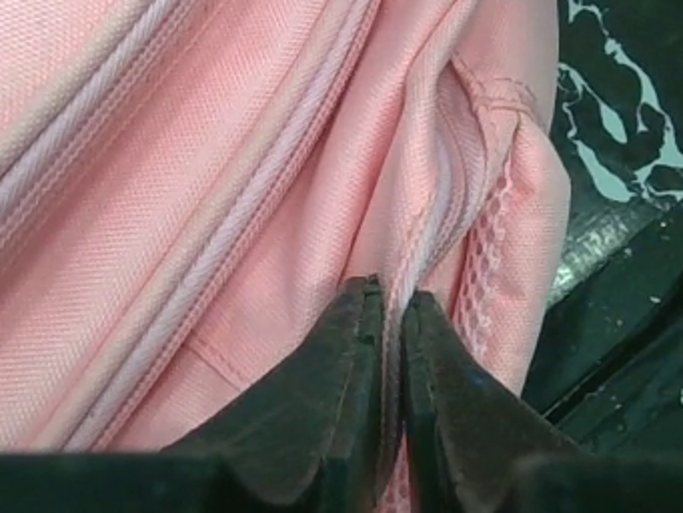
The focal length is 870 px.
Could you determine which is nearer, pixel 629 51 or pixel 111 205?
pixel 111 205

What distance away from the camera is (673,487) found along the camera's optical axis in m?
0.033

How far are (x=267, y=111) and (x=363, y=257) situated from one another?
0.032 metres

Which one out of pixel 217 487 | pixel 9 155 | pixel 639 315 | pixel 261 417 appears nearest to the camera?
pixel 217 487

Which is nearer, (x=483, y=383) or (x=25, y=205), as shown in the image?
(x=483, y=383)

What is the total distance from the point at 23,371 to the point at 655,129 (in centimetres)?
22.2

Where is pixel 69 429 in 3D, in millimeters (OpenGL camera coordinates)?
(-45, -28, -148)

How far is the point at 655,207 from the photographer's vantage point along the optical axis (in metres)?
0.286

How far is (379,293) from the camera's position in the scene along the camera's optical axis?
138mm

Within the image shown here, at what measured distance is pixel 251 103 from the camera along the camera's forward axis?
0.516 feet

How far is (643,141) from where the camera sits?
0.287m

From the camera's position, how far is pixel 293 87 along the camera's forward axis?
6.17 inches

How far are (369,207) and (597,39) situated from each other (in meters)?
0.171

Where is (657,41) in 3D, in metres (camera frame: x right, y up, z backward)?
(0.111, 0.075, -0.292)

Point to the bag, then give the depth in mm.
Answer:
(11, 57), 145 mm

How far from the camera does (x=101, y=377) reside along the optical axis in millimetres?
149

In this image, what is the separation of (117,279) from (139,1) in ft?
0.156

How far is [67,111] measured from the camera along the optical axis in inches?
5.72
